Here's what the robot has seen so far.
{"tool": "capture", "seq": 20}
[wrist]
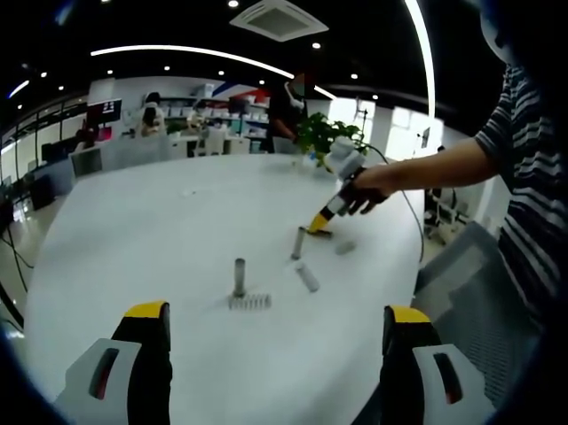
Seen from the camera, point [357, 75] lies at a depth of 10 feet.
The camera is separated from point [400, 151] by 13 feet.
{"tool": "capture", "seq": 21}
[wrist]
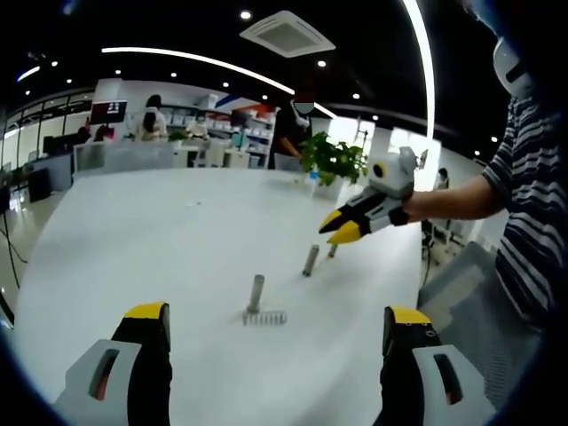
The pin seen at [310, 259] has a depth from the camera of 1 foot.
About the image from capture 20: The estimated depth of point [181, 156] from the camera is 8 feet.
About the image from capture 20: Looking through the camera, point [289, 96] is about 4 feet away.
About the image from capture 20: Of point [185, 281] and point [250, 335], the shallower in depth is point [250, 335].
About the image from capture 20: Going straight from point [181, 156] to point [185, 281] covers 9 feet.
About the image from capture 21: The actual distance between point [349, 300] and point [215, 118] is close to 18 feet.
